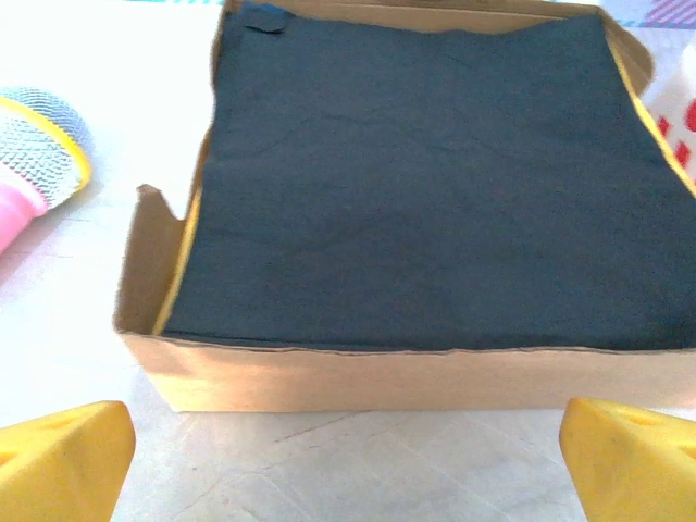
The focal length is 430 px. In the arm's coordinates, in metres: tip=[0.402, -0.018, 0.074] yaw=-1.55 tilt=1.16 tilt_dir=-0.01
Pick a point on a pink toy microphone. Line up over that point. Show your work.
Pink toy microphone: at (34, 163)
Where the gripper would land: (333, 486)
Offset right in the picture ≈ -0.123 m
Offset up in the picture ≈ 0.108 m
Picture right, in the arm's axes = (cos(yaw), sin(yaw)) = (cos(-1.55), sin(-1.55)) = (0.021, -1.000)
Picture up, in the arm's axes = (-sin(yaw), cos(yaw)) = (1.000, 0.021)
Move = offset right × picture right + offset up × picture up = -0.123 × (0.021, -1.000) + 0.108 × (1.000, 0.021) = (0.105, 0.125) m
New position = tip + move = (0.402, -0.018) + (0.105, 0.125) = (0.507, 0.107) m
Length of the move = √(0.105² + 0.125²) = 0.163 m
Lined up already (within 0.02 m)? 0.163 ≥ 0.02, so no
